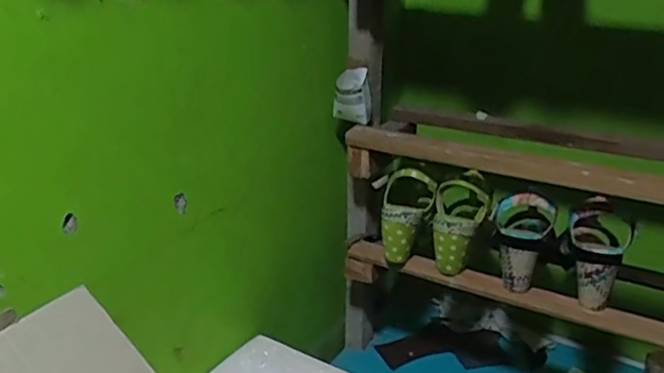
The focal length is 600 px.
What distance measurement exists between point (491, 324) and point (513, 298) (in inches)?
13.93

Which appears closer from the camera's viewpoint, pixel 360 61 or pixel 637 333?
pixel 637 333

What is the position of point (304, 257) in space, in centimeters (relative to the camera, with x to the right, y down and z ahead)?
(-4.9, 12.8, 107.8)

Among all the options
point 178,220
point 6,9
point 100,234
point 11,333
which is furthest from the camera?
point 178,220

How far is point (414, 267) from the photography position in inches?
37.01

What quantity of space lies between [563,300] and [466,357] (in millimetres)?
325

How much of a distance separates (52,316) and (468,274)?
566 millimetres

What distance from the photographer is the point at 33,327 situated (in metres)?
0.570

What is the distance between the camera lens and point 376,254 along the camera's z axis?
3.190 feet

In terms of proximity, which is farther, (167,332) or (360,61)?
(360,61)

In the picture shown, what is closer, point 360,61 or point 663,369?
point 360,61

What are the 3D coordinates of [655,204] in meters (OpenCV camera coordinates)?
(0.402, 0.022, 0.747)

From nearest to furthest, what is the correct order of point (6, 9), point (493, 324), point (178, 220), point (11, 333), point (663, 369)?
1. point (6, 9)
2. point (11, 333)
3. point (178, 220)
4. point (663, 369)
5. point (493, 324)

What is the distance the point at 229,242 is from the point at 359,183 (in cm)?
26.2

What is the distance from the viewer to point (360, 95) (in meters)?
0.928

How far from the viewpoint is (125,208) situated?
2.270 ft

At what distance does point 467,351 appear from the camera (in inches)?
45.71

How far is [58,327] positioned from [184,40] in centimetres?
34.1

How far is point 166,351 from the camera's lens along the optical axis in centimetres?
77.4

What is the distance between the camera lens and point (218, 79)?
767 millimetres

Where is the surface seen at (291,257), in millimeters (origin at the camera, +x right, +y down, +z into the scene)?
(-70, 123, 1048)

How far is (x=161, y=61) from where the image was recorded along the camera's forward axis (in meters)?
0.673

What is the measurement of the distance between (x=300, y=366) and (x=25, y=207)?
17.30 inches
